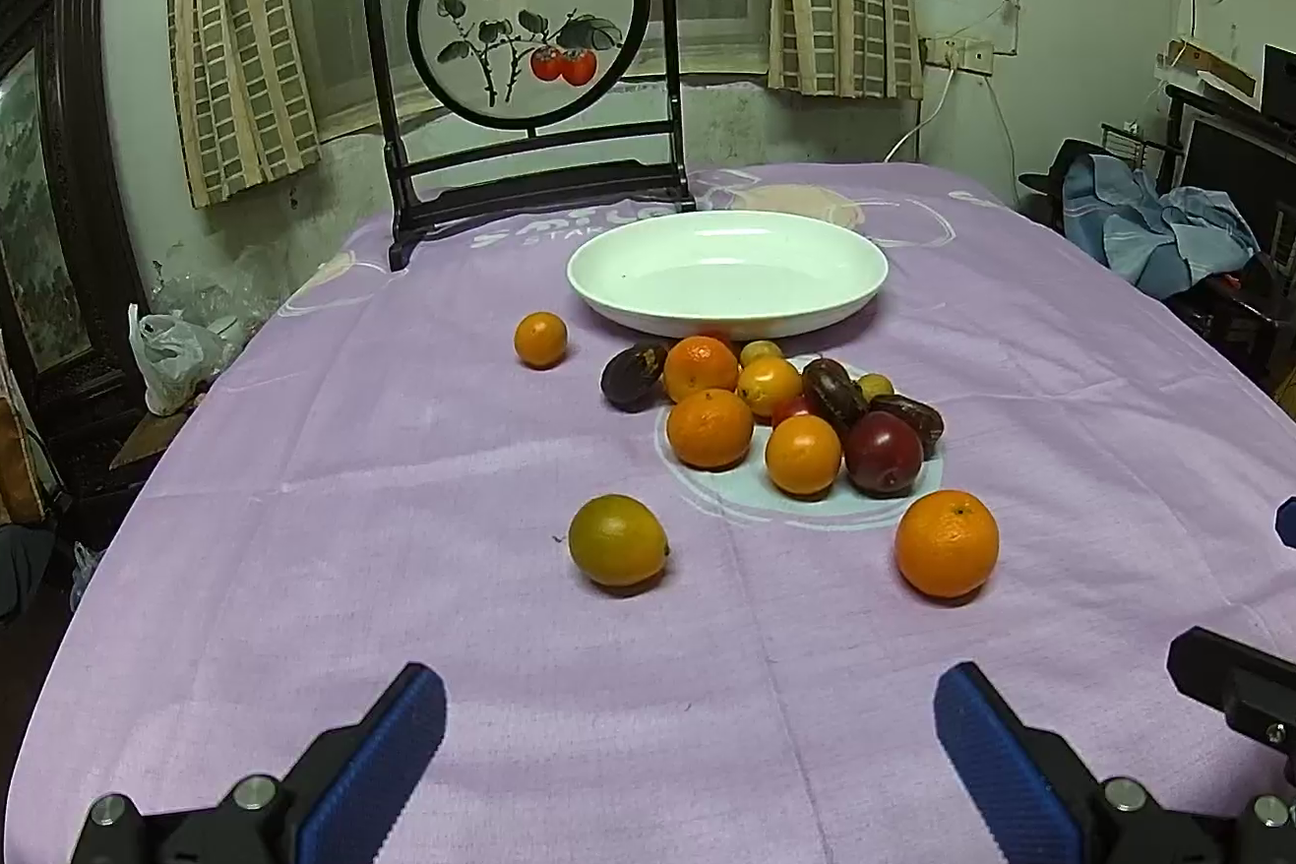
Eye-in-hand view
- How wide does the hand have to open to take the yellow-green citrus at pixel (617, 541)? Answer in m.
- 0.038 m
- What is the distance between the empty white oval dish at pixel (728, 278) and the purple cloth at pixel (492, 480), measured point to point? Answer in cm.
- 28.4 cm
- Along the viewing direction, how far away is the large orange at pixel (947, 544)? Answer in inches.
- 8.8 in
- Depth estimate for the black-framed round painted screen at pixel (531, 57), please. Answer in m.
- 0.536 m
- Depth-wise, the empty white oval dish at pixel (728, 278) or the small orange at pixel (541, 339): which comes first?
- the small orange
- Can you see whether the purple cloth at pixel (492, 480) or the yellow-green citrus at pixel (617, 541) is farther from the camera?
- the purple cloth
